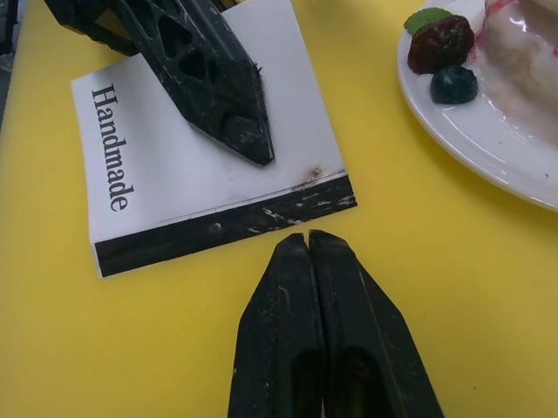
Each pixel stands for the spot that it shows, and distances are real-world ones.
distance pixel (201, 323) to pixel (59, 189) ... 3.0in.
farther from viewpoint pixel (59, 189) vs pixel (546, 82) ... Pixel (59, 189).
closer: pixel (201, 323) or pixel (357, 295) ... Pixel (357, 295).
